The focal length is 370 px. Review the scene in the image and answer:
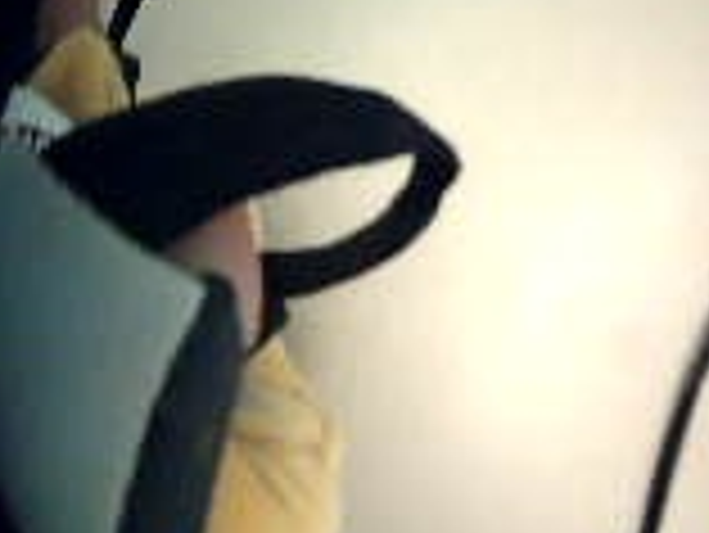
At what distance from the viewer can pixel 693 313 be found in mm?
90

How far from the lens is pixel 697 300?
9.0 cm

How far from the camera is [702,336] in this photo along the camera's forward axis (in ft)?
0.295

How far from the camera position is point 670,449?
8.9cm
